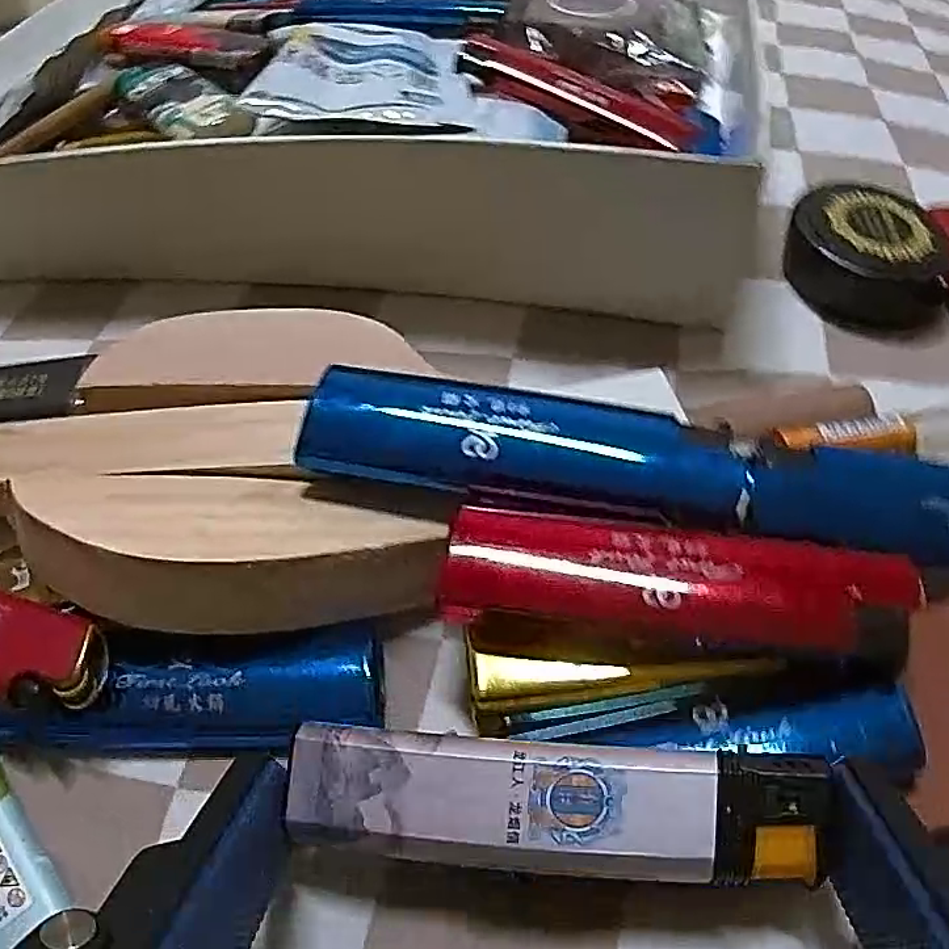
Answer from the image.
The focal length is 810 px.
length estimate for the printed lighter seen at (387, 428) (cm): 8.0
